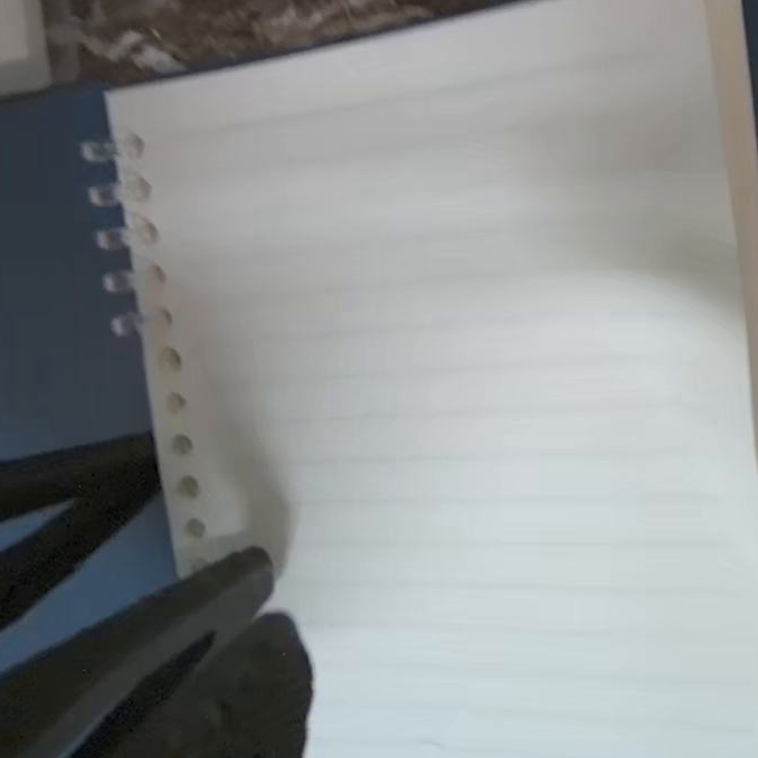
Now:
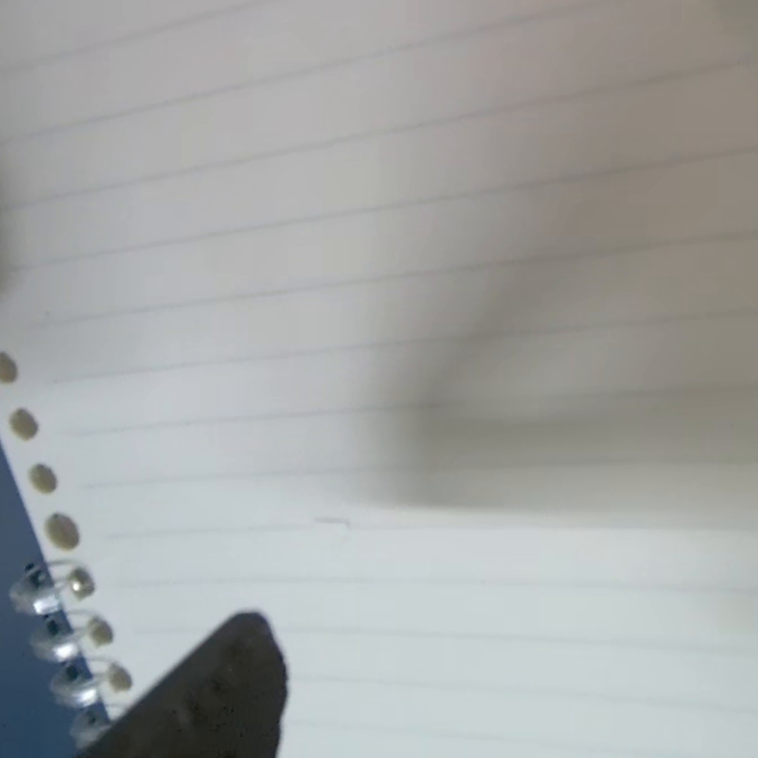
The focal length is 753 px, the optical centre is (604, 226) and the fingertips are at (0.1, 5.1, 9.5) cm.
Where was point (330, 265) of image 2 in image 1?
[439, 574]
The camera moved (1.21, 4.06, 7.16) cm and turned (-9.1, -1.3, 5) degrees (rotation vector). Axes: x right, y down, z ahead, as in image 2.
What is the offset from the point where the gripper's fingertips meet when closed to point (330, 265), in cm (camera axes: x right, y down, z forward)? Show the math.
Match in image 1: (439, 574)
Lens distortion: small, but non-square pixels can throw off triangulation
Estimated depth: about 10.7 cm
Right of the camera = (x - centre x) * depth / focal length = (330 - 604) * 10.7 / 753 = -3.9 cm
Down from the camera = (y - centre y) * depth / focal length = (265 - 226) * 10.7 / 753 = 0.6 cm
Offset = (right, down, depth) - fingertips = (-3.9, 0.6, 10.7) - (0.1, 5.1, 9.5) = (-4.0, -4.5, 1.2) cm
Between the fingers? no
